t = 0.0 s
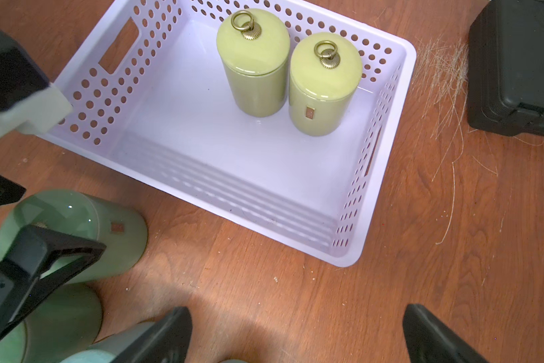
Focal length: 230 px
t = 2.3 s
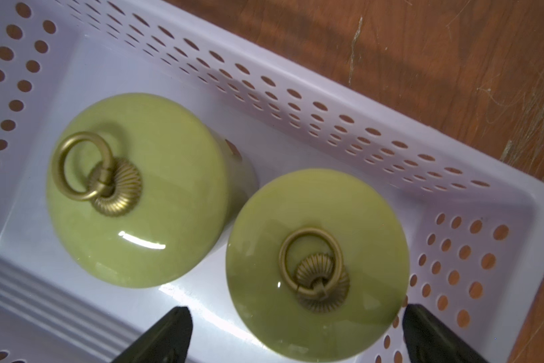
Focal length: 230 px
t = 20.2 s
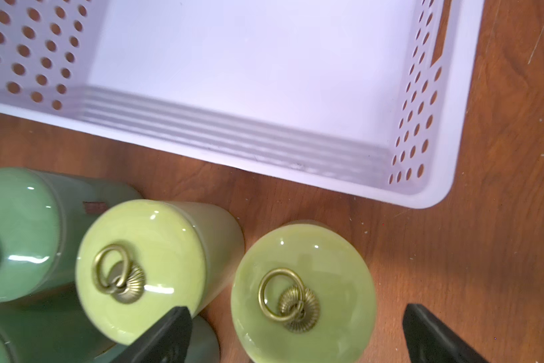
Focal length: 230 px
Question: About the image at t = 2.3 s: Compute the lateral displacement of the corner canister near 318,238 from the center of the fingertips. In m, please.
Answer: To line the gripper up with the corner canister near 318,238, it needs to move 0.006 m right.

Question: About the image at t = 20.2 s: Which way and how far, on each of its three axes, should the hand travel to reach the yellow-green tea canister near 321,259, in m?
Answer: Relative to the gripper's fingertips, the yellow-green tea canister near 321,259 is positioned 0.010 m right, 0.007 m up and 0.027 m forward.

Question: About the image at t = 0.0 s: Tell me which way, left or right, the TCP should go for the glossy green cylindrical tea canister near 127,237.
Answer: The glossy green cylindrical tea canister near 127,237 lies to the gripper's left.

